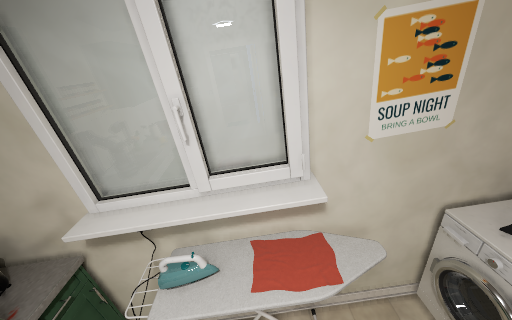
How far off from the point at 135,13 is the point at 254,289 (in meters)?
1.145

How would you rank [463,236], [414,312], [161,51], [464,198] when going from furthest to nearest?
[414,312] → [464,198] → [463,236] → [161,51]

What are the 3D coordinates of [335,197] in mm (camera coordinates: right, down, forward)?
(445, 210, 1128)

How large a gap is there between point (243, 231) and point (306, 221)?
38.0 centimetres

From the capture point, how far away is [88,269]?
127.6 centimetres

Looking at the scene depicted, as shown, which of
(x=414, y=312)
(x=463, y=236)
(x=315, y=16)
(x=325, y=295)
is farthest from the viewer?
(x=414, y=312)

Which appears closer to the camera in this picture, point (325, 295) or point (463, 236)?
point (325, 295)

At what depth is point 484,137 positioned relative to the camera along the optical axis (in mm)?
1011

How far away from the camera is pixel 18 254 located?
1187 millimetres

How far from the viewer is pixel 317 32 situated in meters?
0.770

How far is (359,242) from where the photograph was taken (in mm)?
1029

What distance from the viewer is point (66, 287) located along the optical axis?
1127mm

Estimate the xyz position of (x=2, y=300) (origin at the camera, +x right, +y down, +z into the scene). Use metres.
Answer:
(-1.264, 0.701, 1.005)

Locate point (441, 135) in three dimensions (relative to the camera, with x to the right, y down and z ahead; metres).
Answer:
(0.915, -0.121, 0.993)

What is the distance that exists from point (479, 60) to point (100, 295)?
2346 mm

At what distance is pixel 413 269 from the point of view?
146.1 centimetres

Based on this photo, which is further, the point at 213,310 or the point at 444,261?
the point at 444,261

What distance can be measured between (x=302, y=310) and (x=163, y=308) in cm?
115.3

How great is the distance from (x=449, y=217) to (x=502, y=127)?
52.5 centimetres

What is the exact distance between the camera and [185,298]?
0.909 m

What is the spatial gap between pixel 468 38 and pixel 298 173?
86.3 centimetres

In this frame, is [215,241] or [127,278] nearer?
[215,241]

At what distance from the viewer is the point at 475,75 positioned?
0.873 metres
